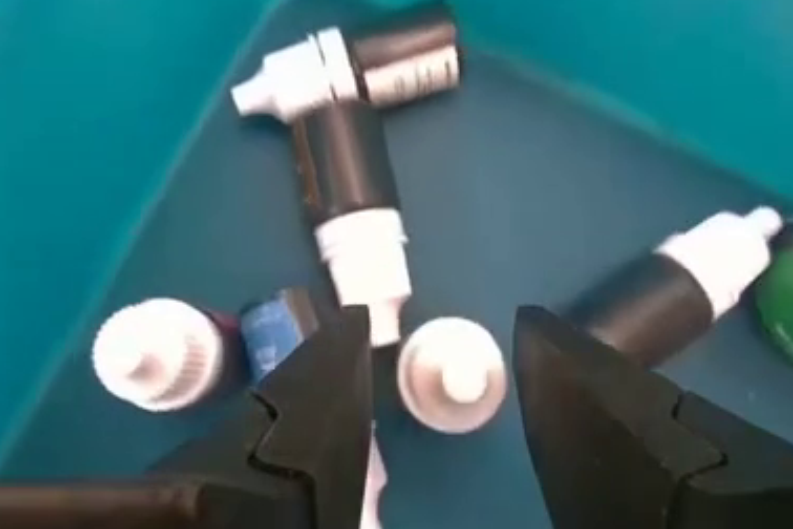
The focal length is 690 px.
Is the fingertip distance to the white cap at 158,339 shorter than 2.9 centimeters?
Answer: No.
Q: how far are the fingertips from the small bottle at 382,61 in centimeters? Round it.
Answer: About 6 centimeters.
